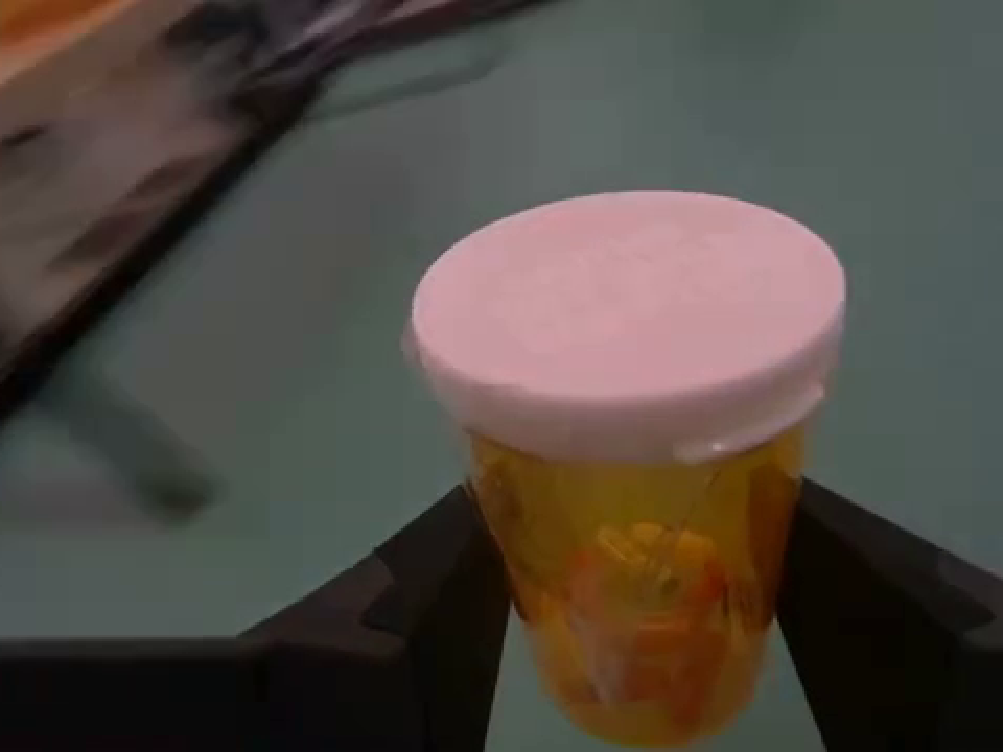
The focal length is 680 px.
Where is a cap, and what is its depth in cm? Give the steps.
Location: (627, 316)
Edge pixels: (412, 327), (841, 327)
Size in the image = 841 - 412 = 429 px
Physical size ≈ 4.4 cm
Depth = focal length · physical size / size in the image = 680 · 4.4 / 429 = 7.0 cm
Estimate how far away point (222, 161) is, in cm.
51.4
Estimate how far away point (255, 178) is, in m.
0.512
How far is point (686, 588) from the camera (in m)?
0.074
